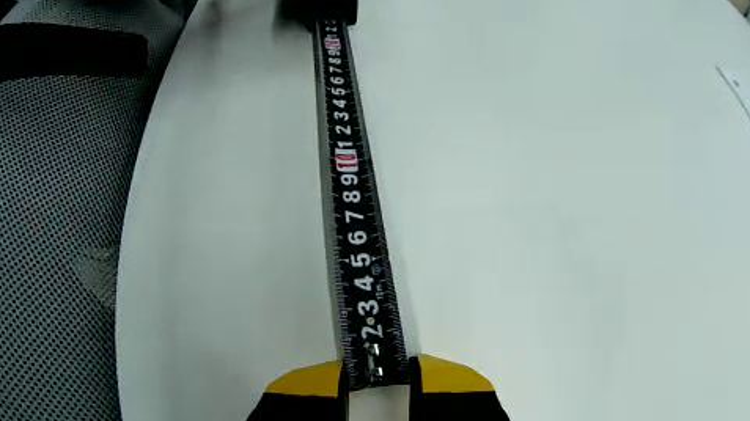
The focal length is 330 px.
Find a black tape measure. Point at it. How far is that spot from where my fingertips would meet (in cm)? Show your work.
Where the fingertips would meet: pixel (389, 346), depth ~ 12.5 cm
Black tape measure: pixel (373, 354), depth ~ 10.5 cm
Forward = object depth - fingertip depth = 10.5 - 12.5 = -2.0 cm
Right of the fingertips ~ -0.6 cm
Down from the fingertips ~ -0.7 cm
Total distance = sqrt(forward**2 + right**2 + down**2) = sqrt((-2.0)**2 + (-0.6)**2 + (-0.7)**2) = 2.2 cm
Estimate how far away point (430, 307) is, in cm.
13.4
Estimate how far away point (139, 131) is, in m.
0.223
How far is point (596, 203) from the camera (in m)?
0.148
